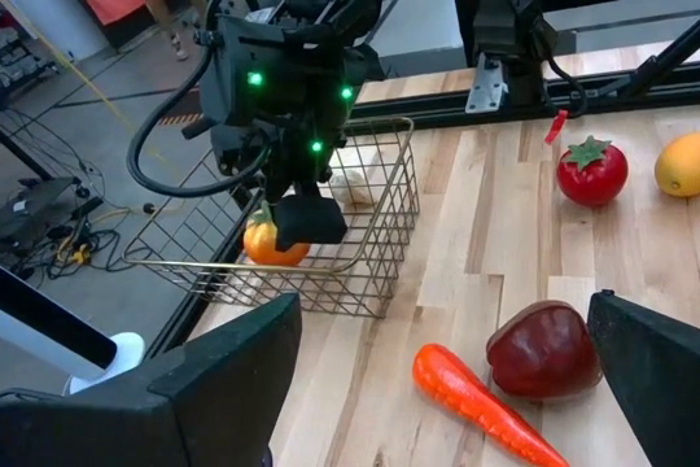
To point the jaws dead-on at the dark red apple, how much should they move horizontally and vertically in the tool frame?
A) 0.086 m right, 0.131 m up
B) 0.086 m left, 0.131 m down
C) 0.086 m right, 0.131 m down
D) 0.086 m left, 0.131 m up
C) 0.086 m right, 0.131 m down
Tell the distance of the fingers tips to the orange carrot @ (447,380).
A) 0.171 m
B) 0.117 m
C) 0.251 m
C) 0.251 m
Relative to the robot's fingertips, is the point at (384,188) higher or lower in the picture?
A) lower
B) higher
B) higher
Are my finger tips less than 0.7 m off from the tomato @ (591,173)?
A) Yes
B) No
A) Yes
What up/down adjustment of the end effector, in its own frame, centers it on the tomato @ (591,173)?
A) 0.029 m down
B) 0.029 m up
A) 0.029 m down
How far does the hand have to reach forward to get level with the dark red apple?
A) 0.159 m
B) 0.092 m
A) 0.159 m
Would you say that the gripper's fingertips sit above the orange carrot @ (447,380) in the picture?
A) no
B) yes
B) yes
